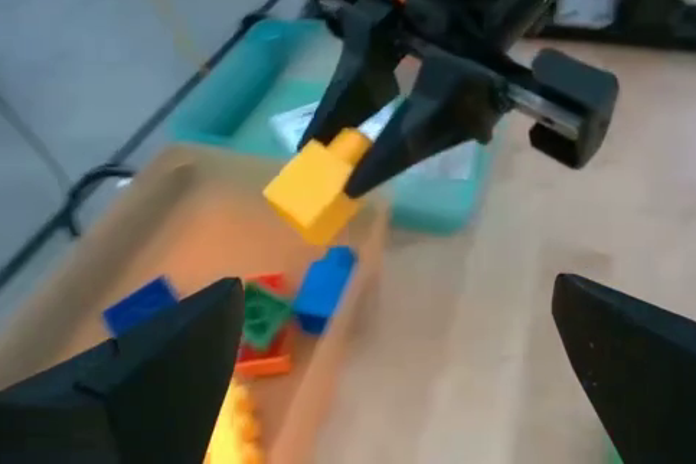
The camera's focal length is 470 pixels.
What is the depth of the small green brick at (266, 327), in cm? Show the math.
Real size ≈ 3.5 cm
Opposite edges: (265, 349), (268, 292)
Apparent size = √((268 − 265)² + (349 − 292)²) = 57 px
Distance = focal length × real size / apparent size = 470 × 3.5 / 57 = 28.9 cm
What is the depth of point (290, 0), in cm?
253.9
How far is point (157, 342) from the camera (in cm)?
7.3
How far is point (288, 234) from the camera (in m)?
0.370
